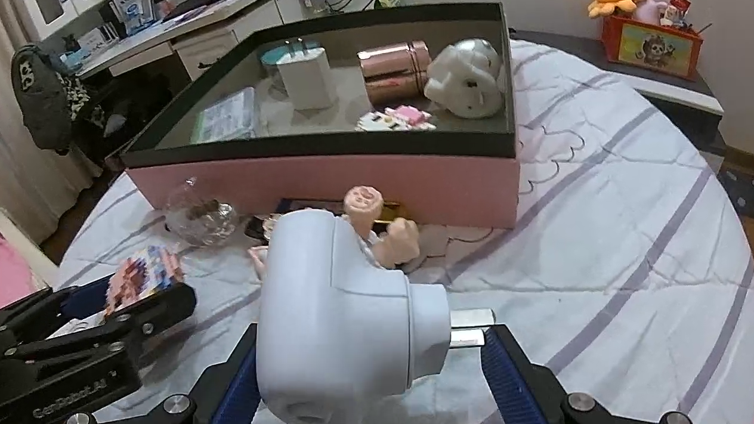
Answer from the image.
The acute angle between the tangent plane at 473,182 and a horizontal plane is 89°.
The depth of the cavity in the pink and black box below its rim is 52 mm.
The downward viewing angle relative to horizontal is 44°.
